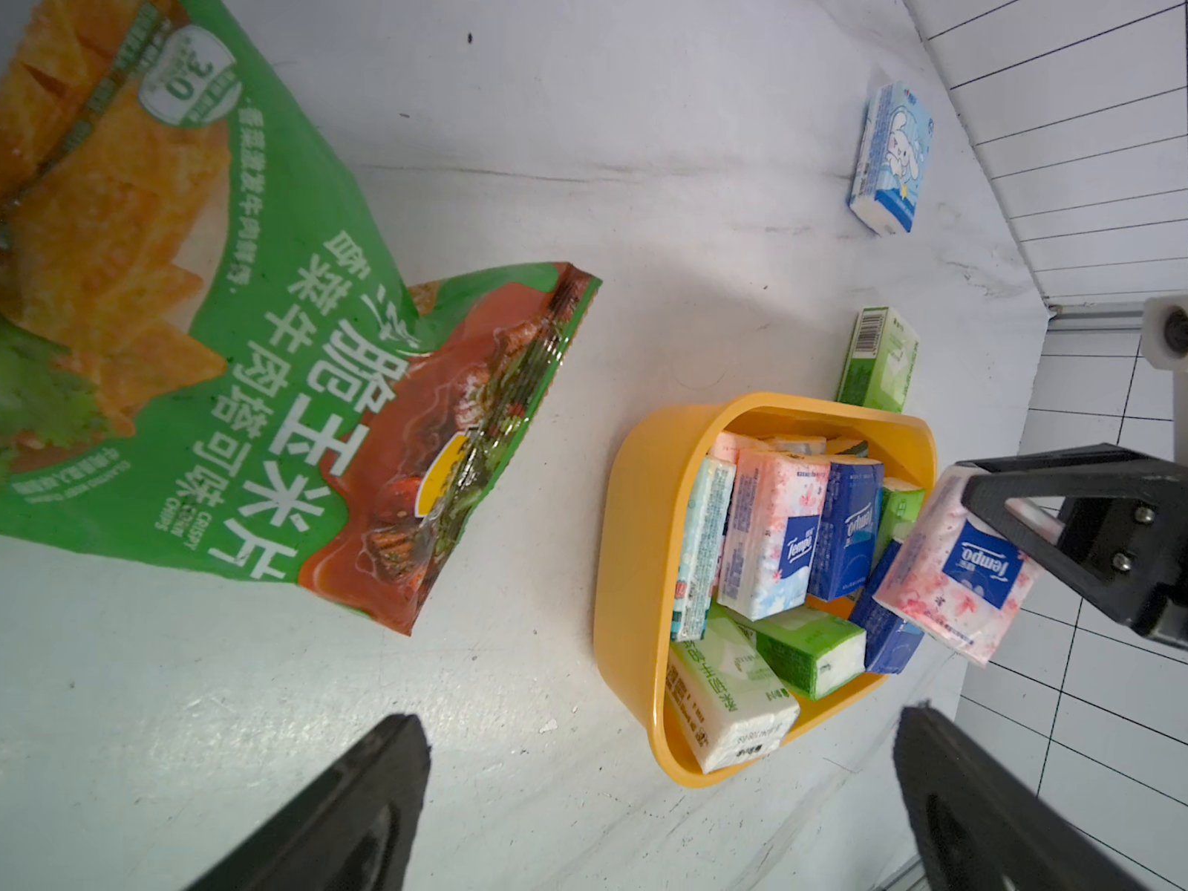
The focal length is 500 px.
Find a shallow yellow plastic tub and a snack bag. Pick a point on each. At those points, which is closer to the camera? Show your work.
Shallow yellow plastic tub: pixel (664, 447), depth: about 20.6 cm
Snack bag: pixel (194, 391), depth: about 10.8 cm
Depths: 10.8 < 20.6
Answer: snack bag
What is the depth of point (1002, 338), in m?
0.587
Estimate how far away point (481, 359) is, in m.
0.134
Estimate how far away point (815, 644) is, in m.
0.255
